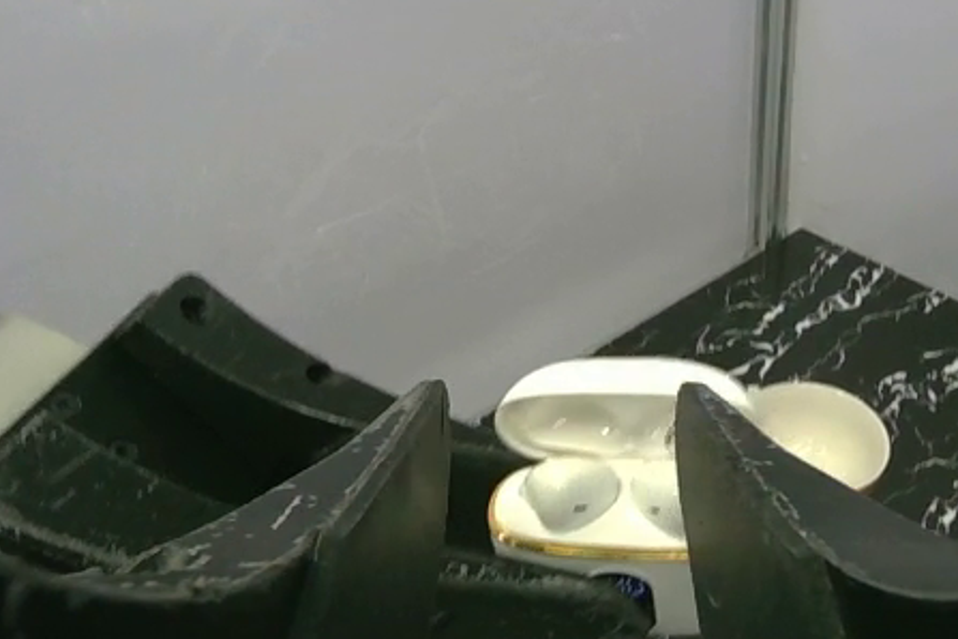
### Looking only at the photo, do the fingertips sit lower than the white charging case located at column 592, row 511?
No.

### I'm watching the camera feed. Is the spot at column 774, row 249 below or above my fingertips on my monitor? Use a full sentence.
The spot at column 774, row 249 appears above the fingertips in the picture.

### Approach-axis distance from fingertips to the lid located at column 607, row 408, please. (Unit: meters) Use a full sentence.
Along where the gripper points, the separation between its tips and the lid located at column 607, row 408 is 0.005 meters.

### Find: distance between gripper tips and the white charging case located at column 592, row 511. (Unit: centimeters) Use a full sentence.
From the end effector fingertips to the white charging case located at column 592, row 511 it is 2.2 centimeters.

